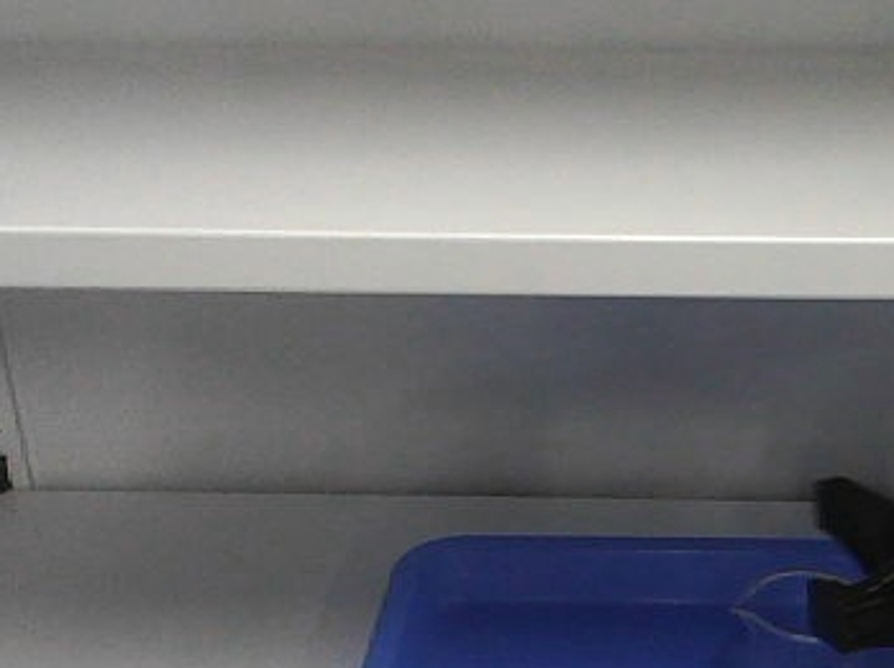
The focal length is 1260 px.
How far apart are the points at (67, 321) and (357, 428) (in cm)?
18.9
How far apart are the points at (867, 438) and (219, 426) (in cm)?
41.4
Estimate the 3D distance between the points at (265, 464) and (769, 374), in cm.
32.9
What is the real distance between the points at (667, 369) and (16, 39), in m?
0.42
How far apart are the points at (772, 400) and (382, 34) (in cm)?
31.6
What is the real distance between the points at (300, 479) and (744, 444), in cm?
28.8
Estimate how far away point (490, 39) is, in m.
0.70
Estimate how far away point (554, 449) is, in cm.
81.3
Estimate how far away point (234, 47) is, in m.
0.70
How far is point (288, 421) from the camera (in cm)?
80.3
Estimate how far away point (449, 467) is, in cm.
82.0
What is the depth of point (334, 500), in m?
0.81
